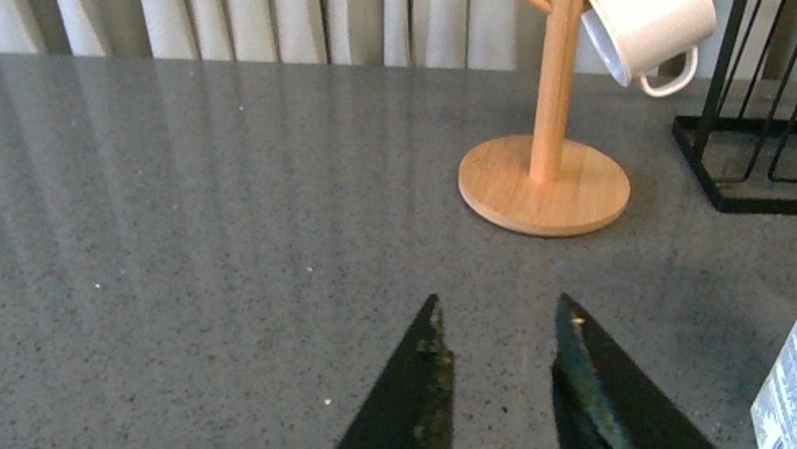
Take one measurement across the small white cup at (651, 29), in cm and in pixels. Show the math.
Physical size ~ 8.5 cm
Endpoints: (598, 55), (711, 0)
Size in the image = sqrt((711 - 598)**2 + (55 - 0)**2) = 126 px
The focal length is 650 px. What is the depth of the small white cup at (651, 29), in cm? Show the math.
Depth = focal length * physical size / size in the image = 650 * 8.5 / 126 = 43.8 cm
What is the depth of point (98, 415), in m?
0.313
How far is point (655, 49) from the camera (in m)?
0.416
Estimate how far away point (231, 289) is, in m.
0.395
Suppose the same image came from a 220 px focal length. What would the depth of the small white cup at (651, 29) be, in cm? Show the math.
Depth = focal length * physical size / size in the image = 220 * 8.5 / 126 = 14.8 cm
